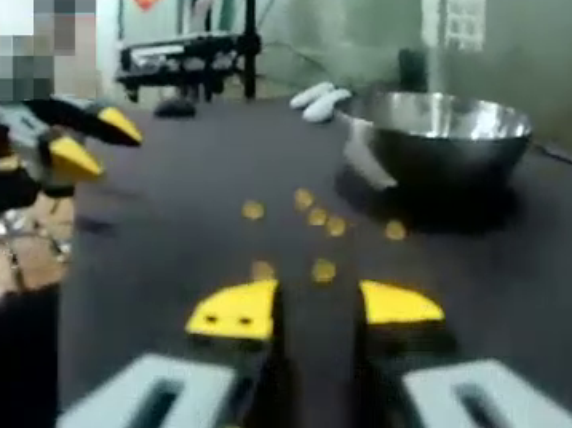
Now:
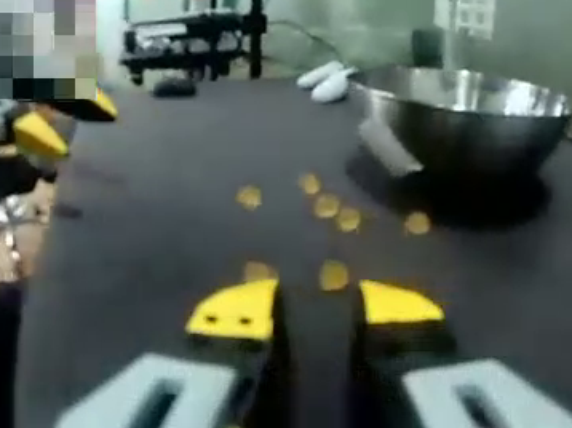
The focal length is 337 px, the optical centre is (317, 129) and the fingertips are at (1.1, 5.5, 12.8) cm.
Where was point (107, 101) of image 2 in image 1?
[130, 126]
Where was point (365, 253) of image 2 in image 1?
[352, 257]
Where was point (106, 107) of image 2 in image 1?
[129, 132]
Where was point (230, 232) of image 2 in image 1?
[238, 240]
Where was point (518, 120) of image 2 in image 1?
[483, 142]
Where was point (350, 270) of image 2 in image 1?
[337, 270]
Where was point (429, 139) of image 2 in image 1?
[404, 159]
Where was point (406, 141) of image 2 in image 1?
[383, 160]
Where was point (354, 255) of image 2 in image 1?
[341, 259]
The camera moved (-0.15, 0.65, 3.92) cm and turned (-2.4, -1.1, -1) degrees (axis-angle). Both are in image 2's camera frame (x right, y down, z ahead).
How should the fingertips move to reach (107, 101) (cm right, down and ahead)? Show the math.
Match in image 1: (130, 126)
Lens distortion: too large to triangulate
Estimated depth ≈ 23.9 cm
Right of the camera ≈ -17.4 cm
Down from the camera ≈ -2.3 cm
Offset = (right, down, depth) - fingertips = (-17.4, -2.3, 23.9) - (1.1, 5.5, 12.8) = (-18.5, -7.8, 11.1) cm
Between the fingers? no
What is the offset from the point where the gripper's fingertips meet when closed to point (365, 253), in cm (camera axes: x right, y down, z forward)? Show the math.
Match in image 1: (352, 257)
Lens distortion: small
With the camera's turn undone = (352, 257) rotated by (2.4, 1.1, 1) degrees = (356, 242)
Disparity in y = 242 - 253 = -11 px
Pixels from centre = 242 - 129 = 113 px
Depth = (focal length * move down - pixels from centre * move ahead) / disparity = (337 * 0.65 - 113 * 3.92) / (-11) = (219.05 - 442.96) / (-11) = -223.91 / (-11) = 20.4 cm
Right of the camera ≈ 3.0 cm
Down from the camera ≈ 7.9 cm
Offset = (right, down, depth) - fingertips = (3.0, 7.9, 20.4) - (1.1, 5.5, 12.8) = (1.9, 2.4, 7.6) cm
Between the fingers? no
